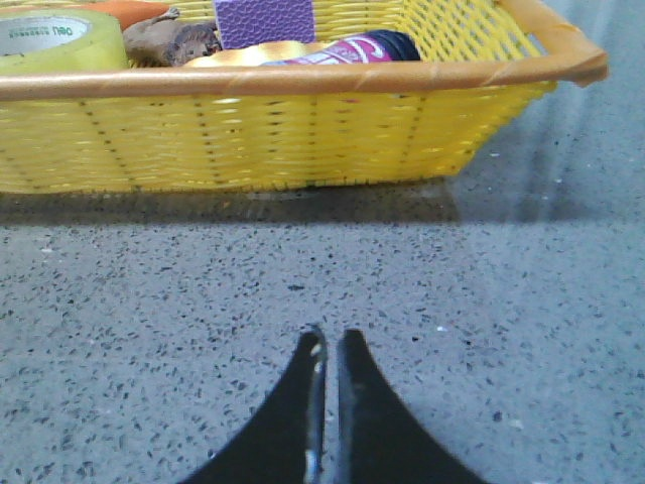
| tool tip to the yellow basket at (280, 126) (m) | 0.099 |
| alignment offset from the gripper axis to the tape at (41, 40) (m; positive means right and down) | -0.173, -0.073 |
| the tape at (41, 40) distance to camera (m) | 0.307 |
